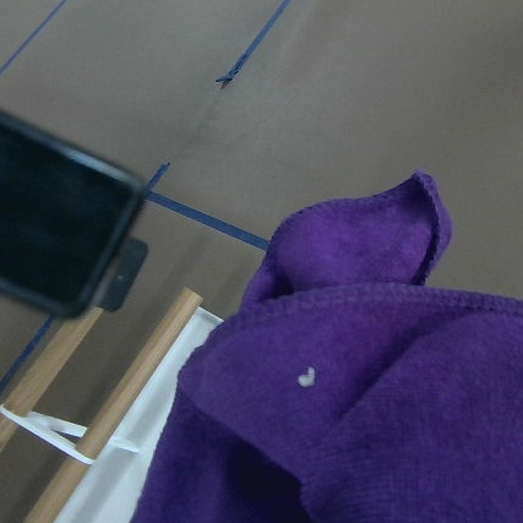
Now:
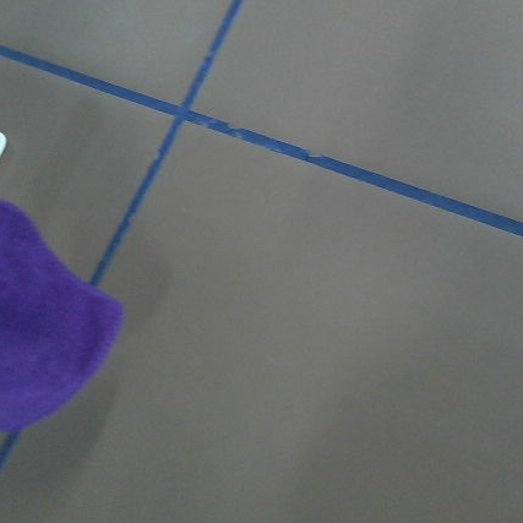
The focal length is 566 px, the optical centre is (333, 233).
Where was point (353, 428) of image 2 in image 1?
out of view
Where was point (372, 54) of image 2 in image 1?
out of view
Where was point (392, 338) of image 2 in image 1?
out of view
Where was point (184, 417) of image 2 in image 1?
out of view
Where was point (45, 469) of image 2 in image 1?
out of view
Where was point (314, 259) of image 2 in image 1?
out of view
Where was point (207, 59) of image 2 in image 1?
out of view
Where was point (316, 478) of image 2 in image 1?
out of view
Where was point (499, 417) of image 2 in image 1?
out of view
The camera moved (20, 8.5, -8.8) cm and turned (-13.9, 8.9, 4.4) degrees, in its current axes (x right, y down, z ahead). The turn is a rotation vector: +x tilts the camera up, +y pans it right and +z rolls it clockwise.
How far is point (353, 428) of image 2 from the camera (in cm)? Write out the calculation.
Same point in image 1: out of view, so can't triangulate
Depth by eye ≈ 40.9 cm
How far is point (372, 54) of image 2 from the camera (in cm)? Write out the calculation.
Same point in image 1: out of view, so can't triangulate
Depth by eye ≈ 48.0 cm
